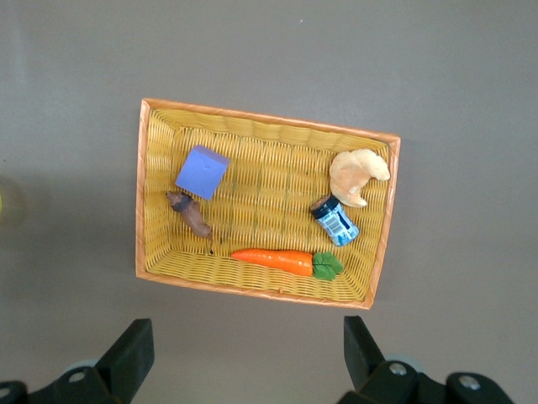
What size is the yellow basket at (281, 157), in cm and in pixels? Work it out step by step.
Real size: about 39.3 cm
Edge pixels: (137, 188), (389, 225)
Size in pixels = sqrt((389 - 137)^2 + (225 - 188)^2) = 255 px
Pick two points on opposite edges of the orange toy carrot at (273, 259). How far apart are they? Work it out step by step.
Real size: about 13.9 cm
Edge pixels: (232, 253), (312, 265)
Size in pixels = sqrt((312 - 232)^2 + (265 - 253)^2) = 81 px
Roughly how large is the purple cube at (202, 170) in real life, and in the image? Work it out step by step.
Real size: about 7.2 cm
Edge pixels: (192, 193), (212, 151)
Size in pixels = sqrt((212 - 192)^2 + (193 - 151)^2) = 47 px
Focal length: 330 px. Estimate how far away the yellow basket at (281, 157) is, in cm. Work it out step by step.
Depth = focal length * real size / size in pixels = 330 * 39.3 / 255 = 50.9 cm
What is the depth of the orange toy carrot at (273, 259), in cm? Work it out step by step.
Depth = focal length * real size / size in pixels = 330 * 13.9 / 81 = 56.6 cm
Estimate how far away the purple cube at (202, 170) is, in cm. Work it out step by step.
Depth = focal length * real size / size in pixels = 330 * 7.2 / 47 = 50.6 cm
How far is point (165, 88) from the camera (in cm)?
53.4
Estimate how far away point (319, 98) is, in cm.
53.7
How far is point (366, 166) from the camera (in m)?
0.491
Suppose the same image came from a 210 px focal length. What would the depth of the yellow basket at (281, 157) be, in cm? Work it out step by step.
Depth = focal length * real size / size in pixels = 210 * 39.3 / 255 = 32.4 cm
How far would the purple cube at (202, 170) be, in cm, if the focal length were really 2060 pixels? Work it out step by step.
Depth = focal length * real size / size in pixels = 2060 * 7.2 / 47 = 315.6 cm
